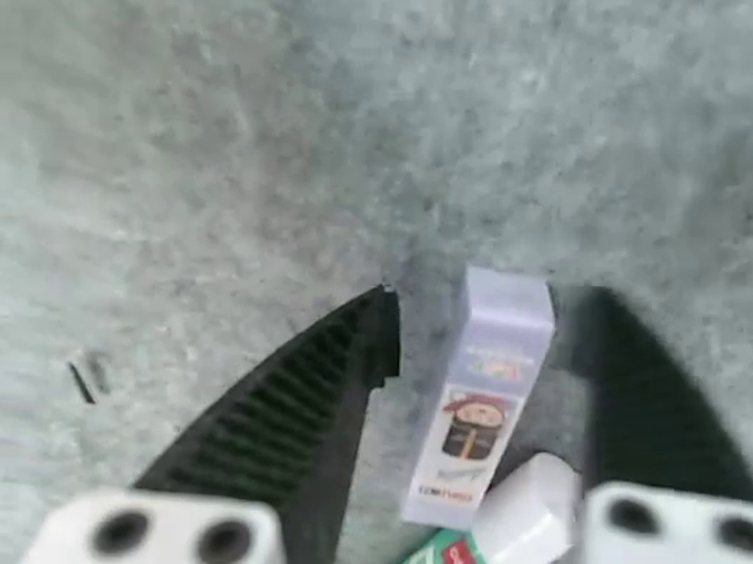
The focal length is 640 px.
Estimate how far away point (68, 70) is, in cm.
10.2
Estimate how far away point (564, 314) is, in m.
0.126
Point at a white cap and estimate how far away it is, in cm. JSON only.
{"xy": [526, 517], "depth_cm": 13.8}
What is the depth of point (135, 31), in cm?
9.8
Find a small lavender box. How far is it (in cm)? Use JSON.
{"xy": [503, 327], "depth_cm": 11.2}
